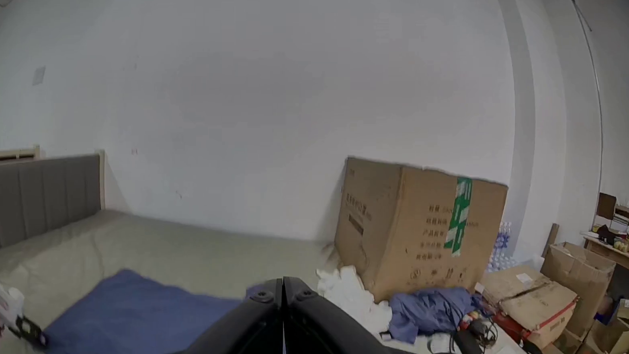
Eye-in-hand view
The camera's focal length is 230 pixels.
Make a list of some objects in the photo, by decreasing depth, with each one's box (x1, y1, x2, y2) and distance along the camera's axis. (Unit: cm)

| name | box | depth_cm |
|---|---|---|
| white cloth | [316, 266, 392, 335] | 72.5 |
| large brown cardboard box | [335, 158, 507, 302] | 63.0 |
| crumpled navy blue cloth | [389, 287, 481, 343] | 54.2 |

